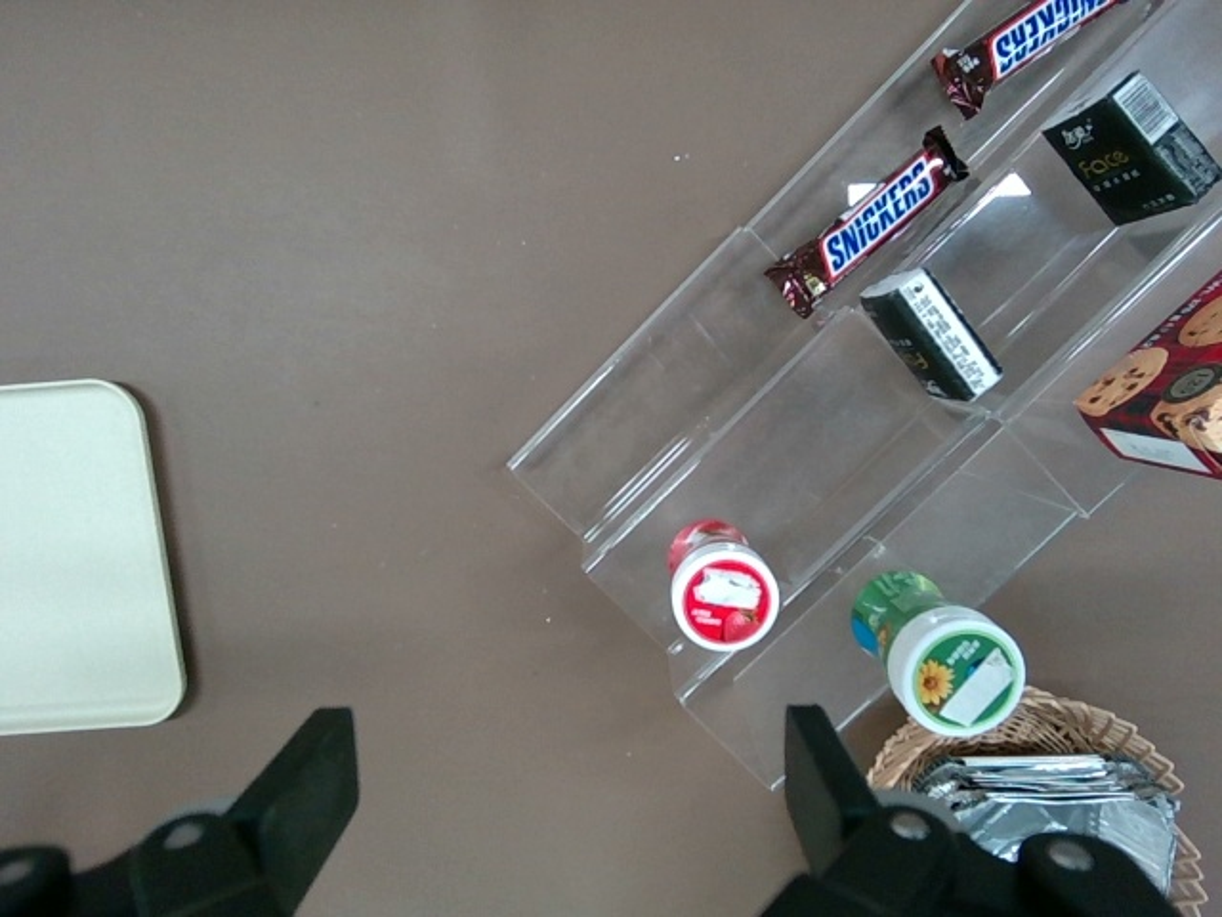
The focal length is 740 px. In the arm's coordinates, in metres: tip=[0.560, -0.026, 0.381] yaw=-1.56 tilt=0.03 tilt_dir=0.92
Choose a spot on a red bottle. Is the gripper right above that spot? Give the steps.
Red bottle: pixel (724, 583)
Spot straight below the gripper: (620, 472)
Gap right in the picture ≈ 0.057 m
Gap up in the picture ≈ -0.036 m
Picture right, in the arm's axes = (cos(yaw), sin(yaw)) = (cos(-1.56), sin(-1.56)) = (0.011, -1.000)
Picture up, in the arm's axes = (-sin(yaw), cos(yaw)) = (1.000, 0.011)
Move = gap right × picture right + gap up × picture up = 0.057 × (0.011, -1.000) + (-0.036) × (1.000, 0.011) = (-0.035, -0.057) m
New position = tip + move = (0.560, -0.026) + (-0.035, -0.057) = (0.525, -0.083) m
Distance to move = √((-0.035)² + (-0.057)²) = 0.067 m
Lined up (within 0.02 m)? 0.067 ≥ 0.02, so no
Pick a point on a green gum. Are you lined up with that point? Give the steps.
Green gum: pixel (942, 656)
Spot straight below the gripper: (620, 472)
Gap right in the picture ≈ 0.143 m
Gap up in the picture ≈ -0.053 m
Picture right, in the arm's axes = (cos(yaw), sin(yaw)) = (cos(-1.56), sin(-1.56)) = (0.011, -1.000)
Picture up, in the arm's axes = (-sin(yaw), cos(yaw)) = (1.000, 0.011)
Move = gap right × picture right + gap up × picture up = 0.143 × (0.011, -1.000) + (-0.053) × (1.000, 0.011) = (-0.051, -0.144) m
New position = tip + move = (0.560, -0.026) + (-0.051, -0.144) = (0.509, -0.170) m
Distance to move = √((-0.051)² + (-0.144)²) = 0.153 m
Lined up (within 0.02 m)? 0.153 ≥ 0.02, so no
